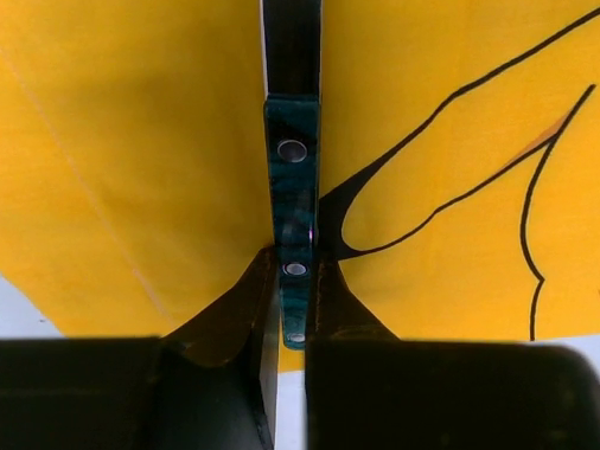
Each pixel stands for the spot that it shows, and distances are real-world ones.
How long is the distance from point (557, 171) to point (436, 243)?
0.040 metres

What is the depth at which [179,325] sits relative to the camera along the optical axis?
174 mm

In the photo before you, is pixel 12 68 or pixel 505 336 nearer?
pixel 12 68

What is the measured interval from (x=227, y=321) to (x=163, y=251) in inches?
2.42

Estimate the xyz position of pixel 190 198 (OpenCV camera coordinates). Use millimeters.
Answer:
(-29, -7, 125)

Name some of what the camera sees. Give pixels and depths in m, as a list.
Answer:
- fork (293, 146): 0.101 m

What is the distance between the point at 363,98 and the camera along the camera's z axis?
0.103m

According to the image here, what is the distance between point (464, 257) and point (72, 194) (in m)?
0.118

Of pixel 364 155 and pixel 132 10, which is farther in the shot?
pixel 364 155

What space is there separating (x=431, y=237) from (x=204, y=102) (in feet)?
0.260

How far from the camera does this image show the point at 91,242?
137mm

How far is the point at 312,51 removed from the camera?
0.085 metres

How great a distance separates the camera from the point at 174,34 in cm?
9.1

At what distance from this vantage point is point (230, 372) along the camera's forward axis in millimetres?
65

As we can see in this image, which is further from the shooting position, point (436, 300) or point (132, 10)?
point (436, 300)

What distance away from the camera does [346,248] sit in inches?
5.65

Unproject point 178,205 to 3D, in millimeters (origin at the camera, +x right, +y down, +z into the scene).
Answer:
(-33, -5, 127)

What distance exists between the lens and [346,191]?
0.125 m
